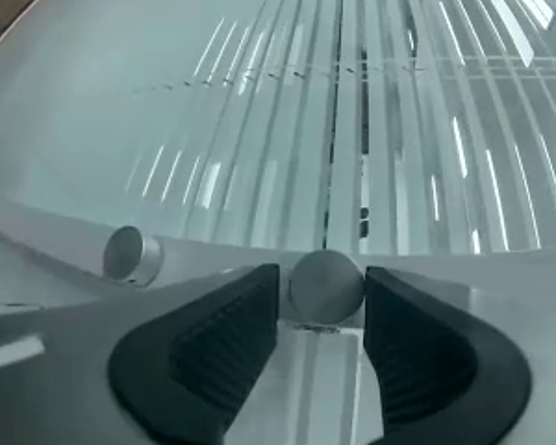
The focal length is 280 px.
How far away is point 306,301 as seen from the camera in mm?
110

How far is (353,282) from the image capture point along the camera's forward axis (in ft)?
0.343

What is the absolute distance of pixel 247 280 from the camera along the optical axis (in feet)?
0.303

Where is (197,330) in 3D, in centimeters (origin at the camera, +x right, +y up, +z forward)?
(-1.9, -2.6, 6.9)

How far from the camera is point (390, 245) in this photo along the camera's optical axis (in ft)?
0.480

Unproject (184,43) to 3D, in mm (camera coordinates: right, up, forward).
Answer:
(-119, 204, 283)

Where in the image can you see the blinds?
(358, 78)

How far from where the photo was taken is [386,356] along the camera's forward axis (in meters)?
0.089

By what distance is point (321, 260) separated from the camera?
10.6 cm

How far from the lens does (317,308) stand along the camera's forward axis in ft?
0.359

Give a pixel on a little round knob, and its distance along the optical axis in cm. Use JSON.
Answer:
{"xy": [325, 280], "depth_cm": 10.7}

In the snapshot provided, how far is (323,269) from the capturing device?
10.6 centimetres
